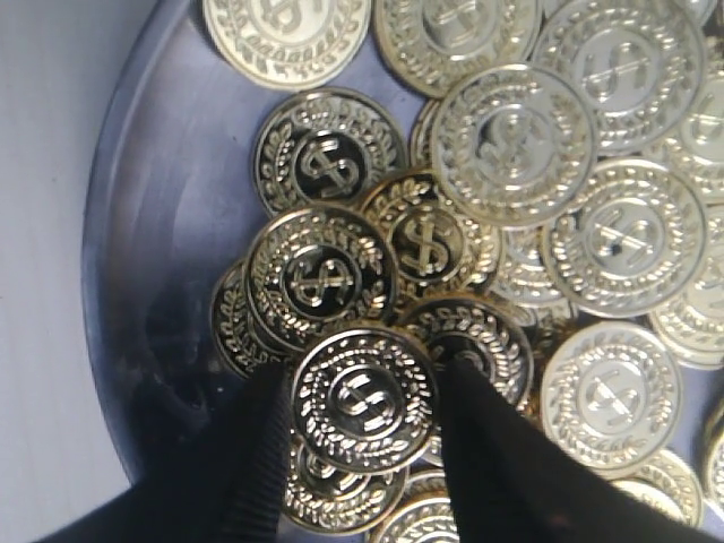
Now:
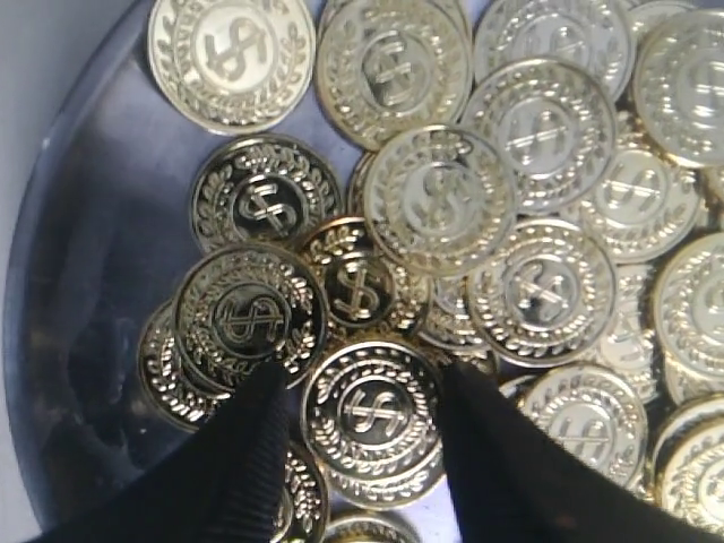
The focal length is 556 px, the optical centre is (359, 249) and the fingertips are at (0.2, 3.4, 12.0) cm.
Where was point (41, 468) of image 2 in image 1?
[127, 426]
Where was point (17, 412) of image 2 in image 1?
[101, 372]
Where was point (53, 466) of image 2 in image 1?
[138, 425]
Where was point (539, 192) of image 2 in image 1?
[619, 131]
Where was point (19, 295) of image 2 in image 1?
[95, 270]
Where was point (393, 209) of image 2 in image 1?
[462, 158]
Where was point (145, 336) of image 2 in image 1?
[216, 298]
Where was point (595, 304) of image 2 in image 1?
[683, 249]
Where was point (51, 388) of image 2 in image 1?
[131, 350]
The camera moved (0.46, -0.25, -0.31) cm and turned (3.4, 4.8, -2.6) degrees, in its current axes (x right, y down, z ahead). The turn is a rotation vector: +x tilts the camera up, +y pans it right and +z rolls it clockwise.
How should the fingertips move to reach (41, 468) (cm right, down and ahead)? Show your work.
Same point in image 1: (127, 426)
Lens distortion: small
With the camera's turn undone = (127, 426) rotated by (-3.4, -4.8, 2.6) degrees = (55, 459)
Disparity in x = 55 - 41 = 14 px
Pixels from centre = 55 - 359 = -304 px
Depth = (focal length * move right - pixels from centre * move ahead) / disparity = (556 * 0.46 - (-304) * (-0.31)) / 14 = (255.76 - 94.24) / 14 = 161.52 / 14 = 11.5 cm
Right of the camera = (x - centre x) * depth / focal length = (41 - 359) * 11.5 / 556 = -6.6 cm
Down from the camera = (y - centre y) * depth / focal length = (468 - 249) * 11.5 / 556 = 4.5 cm
Offset = (right, down, depth) - fingertips = (-6.6, 4.5, 11.5) - (0.2, 3.4, 12.0) = (-6.8, 1.1, -0.5) cm
If I closed now, would that point be between the fingertips? no
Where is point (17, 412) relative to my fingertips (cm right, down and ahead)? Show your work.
Same point in image 1: (101, 372)
Lens distortion: small
With the camera's turn undone = (101, 372) rotated by (-3.4, -4.8, 2.6) degrees = (31, 400)
Disparity in x = 31 - 17 = 14 px
Pixels from centre = 31 - 359 = -328 px
Depth = (focal length * move right - pixels from centre * move ahead) / disparity = (556 * 0.46 - (-328) * (-0.31)) / 14 = (255.76 - 101.68) / 14 = 154.08 / 14 = 11.0 cm
Right of the camera = (x - centre x) * depth / focal length = (17 - 359) * 11.0 / 556 = -6.8 cm
Down from the camera = (y - centre y) * depth / focal length = (412 - 249) * 11.0 / 556 = 3.2 cm
Offset = (right, down, depth) - fingertips = (-6.8, 3.2, 11.0) - (0.2, 3.4, 12.0) = (-7.0, -0.2, -1.0) cm
If I closed now, would that point be between the fingertips? no
